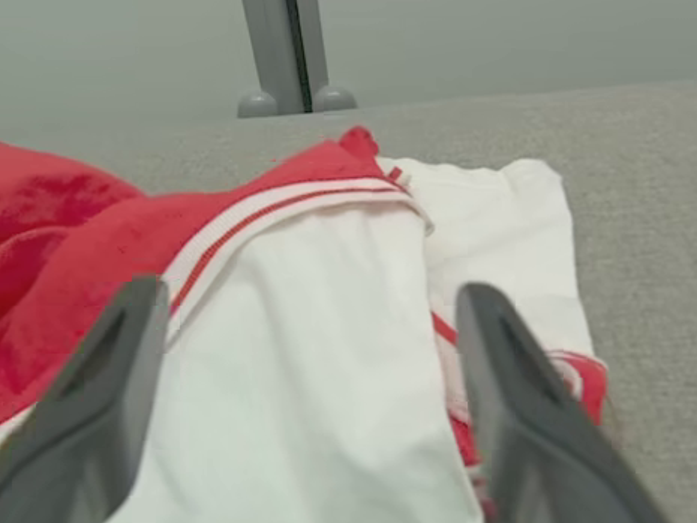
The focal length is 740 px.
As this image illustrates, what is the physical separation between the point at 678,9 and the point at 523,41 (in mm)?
121

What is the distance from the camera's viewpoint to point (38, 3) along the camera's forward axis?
0.630 m

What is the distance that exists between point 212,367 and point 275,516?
4.0 cm

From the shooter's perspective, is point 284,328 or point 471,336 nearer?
point 471,336

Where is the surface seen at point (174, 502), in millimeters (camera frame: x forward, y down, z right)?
(164, 54, -39)

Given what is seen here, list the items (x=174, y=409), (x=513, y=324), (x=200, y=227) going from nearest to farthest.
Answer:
(x=513, y=324), (x=174, y=409), (x=200, y=227)

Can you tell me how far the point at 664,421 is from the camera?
19.4 centimetres

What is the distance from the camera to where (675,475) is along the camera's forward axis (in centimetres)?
18.2

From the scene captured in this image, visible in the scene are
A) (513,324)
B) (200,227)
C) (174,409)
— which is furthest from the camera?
(200,227)

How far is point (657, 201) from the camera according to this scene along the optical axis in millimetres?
272

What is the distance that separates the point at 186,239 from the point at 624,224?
0.507ft

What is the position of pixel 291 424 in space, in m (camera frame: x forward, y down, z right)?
(0.169, 0.037, -0.013)

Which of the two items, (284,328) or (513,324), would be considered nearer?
(513,324)

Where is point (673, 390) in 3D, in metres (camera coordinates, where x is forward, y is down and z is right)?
(0.202, 0.035, 0.088)

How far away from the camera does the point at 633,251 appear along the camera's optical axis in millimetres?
250

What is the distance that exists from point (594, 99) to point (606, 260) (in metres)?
0.143

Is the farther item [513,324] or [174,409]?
[174,409]

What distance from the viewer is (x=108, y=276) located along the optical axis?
206mm

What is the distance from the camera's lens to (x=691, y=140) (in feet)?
1.017

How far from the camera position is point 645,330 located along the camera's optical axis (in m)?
0.221

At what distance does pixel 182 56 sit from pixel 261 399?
1.770 feet

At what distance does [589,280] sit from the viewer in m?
0.240
